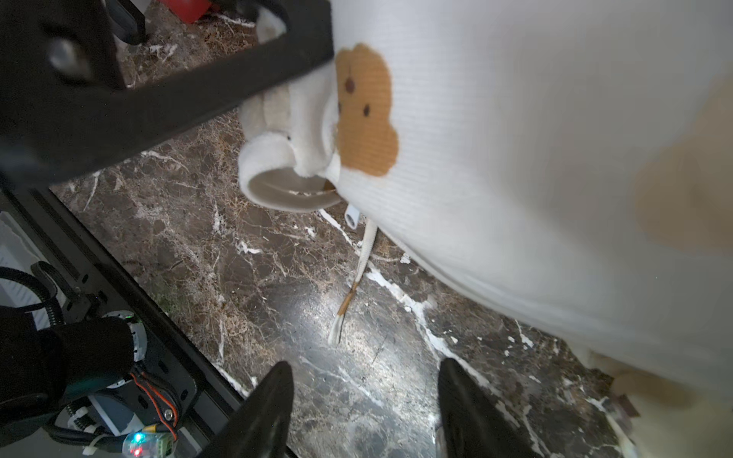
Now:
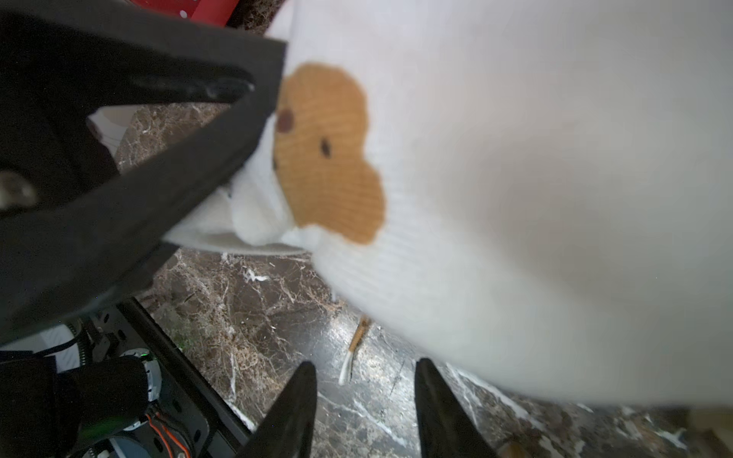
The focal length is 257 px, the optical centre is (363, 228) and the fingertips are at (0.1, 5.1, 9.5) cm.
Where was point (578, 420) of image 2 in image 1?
[528, 389]
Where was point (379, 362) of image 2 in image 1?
[364, 334]
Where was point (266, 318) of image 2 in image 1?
[257, 289]
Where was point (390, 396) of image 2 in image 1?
[372, 364]
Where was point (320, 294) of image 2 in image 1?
[312, 270]
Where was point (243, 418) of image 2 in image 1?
[231, 380]
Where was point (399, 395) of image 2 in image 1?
[381, 363]
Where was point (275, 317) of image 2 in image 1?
[266, 288]
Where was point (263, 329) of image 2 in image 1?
[254, 300]
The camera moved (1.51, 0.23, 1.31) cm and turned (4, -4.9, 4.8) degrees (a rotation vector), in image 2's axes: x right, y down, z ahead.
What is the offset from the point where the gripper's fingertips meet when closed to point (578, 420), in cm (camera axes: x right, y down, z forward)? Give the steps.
In image 1: (528, 389)
Lens distortion: small, but non-square pixels can throw off triangulation
Depth by eye ≈ 15.9 cm
Right of the camera ≈ 13.3 cm
Down from the camera ≈ 11.1 cm
Offset = (right, down, depth) - fingertips = (13.3, 11.1, 15.9) - (0.1, 5.1, 9.5) = (13.2, 6.0, 6.4) cm
Is that point where the fingertips would close? no
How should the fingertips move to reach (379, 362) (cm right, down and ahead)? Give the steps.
In image 1: (364, 334)
Lens distortion: small
Corrected for the turn = (364, 334) rotated by (-4, 4.9, -4.8) degrees = (396, 355)
Parallax in x = 396 - 379 = 17 px
Pixels from centre = 396 - 363 = 33 px
Depth = (focal length · move right - pixels from centre · move ahead) / parallax = (257 · 1.51 - 33 · 1.31) / 17 = (388.07 - 43.23) / 17 = 344.84 / 17 = 20.3 cm
Right of the camera ≈ 1.2 cm
Down from the camera ≈ 9.9 cm
Offset = (right, down, depth) - fingertips = (1.2, 9.9, 20.3) - (0.1, 5.1, 9.5) = (1.1, 4.8, 10.8) cm
Is that point where the fingertips would close? no
